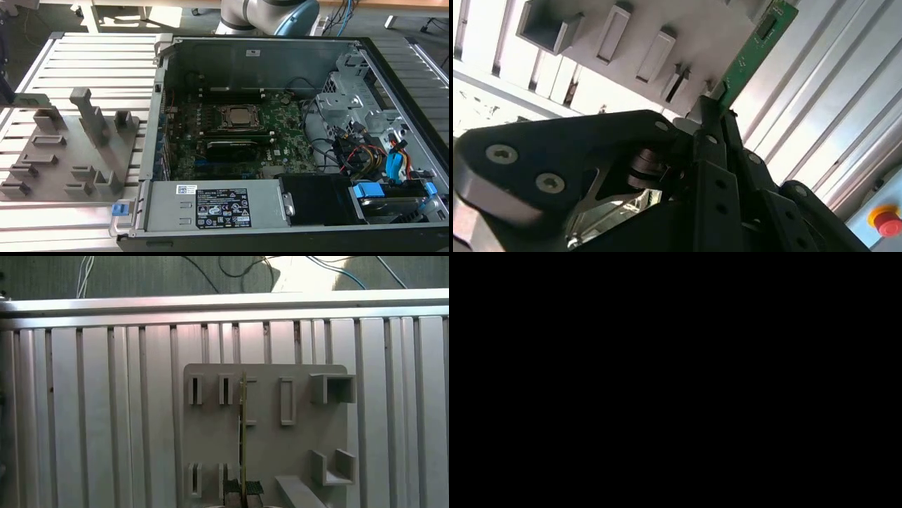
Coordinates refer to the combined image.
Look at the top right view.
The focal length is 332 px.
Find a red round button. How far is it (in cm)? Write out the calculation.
Position in the image: (886, 222)
Endpoints: (878, 214), (898, 234)
Apparent size = √((898 - 878)² + (234 - 214)²) = 28 px
Physical size ≈ 3.1 cm
Distance from the camera = focal length · physical size / apparent size = 332 · 3.1 / 28 = 36.8 cm
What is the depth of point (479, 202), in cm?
7.0
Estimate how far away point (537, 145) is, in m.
0.082
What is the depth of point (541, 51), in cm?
34.0
